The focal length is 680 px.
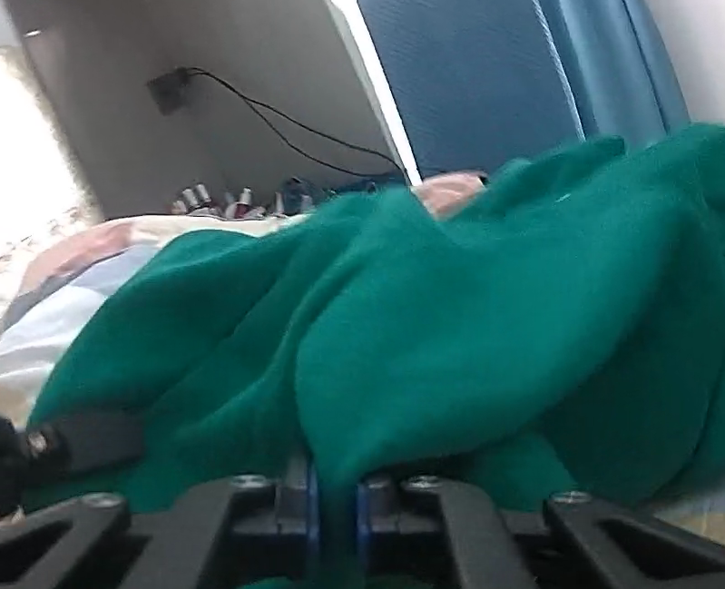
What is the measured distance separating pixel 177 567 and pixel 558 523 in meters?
0.049

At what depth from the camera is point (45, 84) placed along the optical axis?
49.87 inches

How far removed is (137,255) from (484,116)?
81.2 cm

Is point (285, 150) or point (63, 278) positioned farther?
point (285, 150)

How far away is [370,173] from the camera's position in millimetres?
1511

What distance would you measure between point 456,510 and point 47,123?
1.415 m

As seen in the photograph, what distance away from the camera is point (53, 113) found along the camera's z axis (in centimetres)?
127.5

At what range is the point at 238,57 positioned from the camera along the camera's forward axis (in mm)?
1491

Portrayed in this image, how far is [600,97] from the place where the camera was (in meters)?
1.863

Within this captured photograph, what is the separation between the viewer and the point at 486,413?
0.125 metres

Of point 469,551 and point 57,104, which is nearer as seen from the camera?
point 469,551

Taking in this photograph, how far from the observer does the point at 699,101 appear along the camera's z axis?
1875 millimetres

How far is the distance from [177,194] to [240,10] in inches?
17.99

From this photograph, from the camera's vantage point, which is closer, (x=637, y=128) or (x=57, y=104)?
(x=57, y=104)

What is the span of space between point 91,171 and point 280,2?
0.555m

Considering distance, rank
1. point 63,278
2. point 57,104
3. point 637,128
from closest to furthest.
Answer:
point 63,278, point 57,104, point 637,128

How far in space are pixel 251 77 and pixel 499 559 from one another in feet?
5.096

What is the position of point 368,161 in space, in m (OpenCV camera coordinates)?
(0.015, -0.300, 1.502)

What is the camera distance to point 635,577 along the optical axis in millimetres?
65

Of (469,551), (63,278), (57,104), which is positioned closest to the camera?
(469,551)

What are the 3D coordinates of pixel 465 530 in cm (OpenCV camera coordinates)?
(1.3, 3.0, 8.1)

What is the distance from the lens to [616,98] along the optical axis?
1.857 meters

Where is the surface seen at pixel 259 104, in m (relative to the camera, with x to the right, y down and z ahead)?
(-0.239, -0.444, 1.529)
